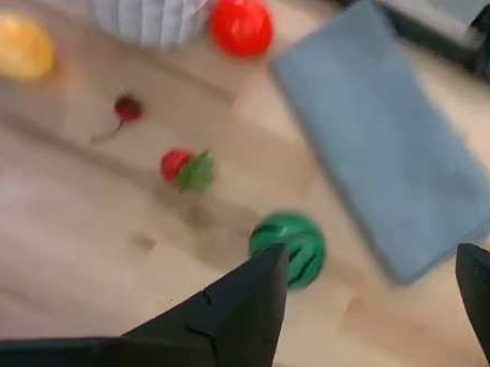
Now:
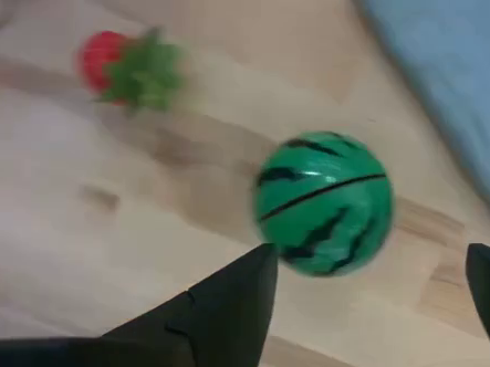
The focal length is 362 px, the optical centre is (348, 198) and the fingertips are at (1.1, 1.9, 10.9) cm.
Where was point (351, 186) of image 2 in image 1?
[305, 236]
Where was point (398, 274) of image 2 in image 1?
[327, 304]
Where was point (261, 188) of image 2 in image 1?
[258, 236]
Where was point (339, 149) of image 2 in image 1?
[299, 219]
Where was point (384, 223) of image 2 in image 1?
[319, 260]
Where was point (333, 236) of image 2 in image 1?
[292, 264]
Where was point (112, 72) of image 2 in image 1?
[181, 169]
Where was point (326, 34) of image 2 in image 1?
[297, 161]
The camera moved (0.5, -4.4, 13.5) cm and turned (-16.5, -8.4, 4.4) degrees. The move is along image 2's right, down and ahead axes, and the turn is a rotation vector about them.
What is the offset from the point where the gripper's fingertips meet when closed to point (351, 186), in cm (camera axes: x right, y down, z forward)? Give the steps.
Same point in image 1: (305, 236)
Lens distortion: small
Corrected for the turn = (305, 236) rotated by (16.5, 8.4, -4.4) degrees = (357, 132)
Parallax in y = 132 - 186 = -54 px
Pixels from centre = 132 - 198 = -66 px
Depth = (focal length × move down - pixels from centre × move ahead) / parallax = (362 × (-4.4) - (-66) × 13.5) / (-54) = (-1592.8 - (-891)) / (-54) = -701.8 / (-54) = 13.0 cm
Right of the camera = (x - centre x) × depth / focal length = (351 - 348) × 13.0 / 362 = 0.1 cm
Down from the camera = (y - centre y) × depth / focal length = (186 - 198) × 13.0 / 362 = -0.4 cm
Offset = (right, down, depth) - fingertips = (0.1, -0.4, 13.0) - (1.1, 1.9, 10.9) = (-1.0, -2.3, 2.1) cm
Between the fingers? no
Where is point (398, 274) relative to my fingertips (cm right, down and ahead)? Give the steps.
Same point in image 1: (327, 304)
Lens distortion: small
Corrected for the turn = (327, 304) rotated by (16.5, 8.4, -4.4) degrees = (384, 196)
Parallax in y = 196 - 274 = -78 px
Pixels from centre = 196 - 198 = -2 px
Depth = (focal length × move down - pixels from centre × move ahead) / parallax = (362 × (-4.4) - (-2) × 13.5) / (-78) = (-1592.8 - (-27)) / (-78) = -1565.8 / (-78) = 20.1 cm
Right of the camera = (x - centre x) × depth / focal length = (398 - 348) × 20.1 / 362 = 2.8 cm
Down from the camera = (y - centre y) × depth / focal length = (274 - 198) × 20.1 / 362 = 4.2 cm
Offset = (right, down, depth) - fingertips = (2.8, 4.2, 20.1) - (1.1, 1.9, 10.9) = (1.7, 2.3, 9.2) cm
Between the fingers? no
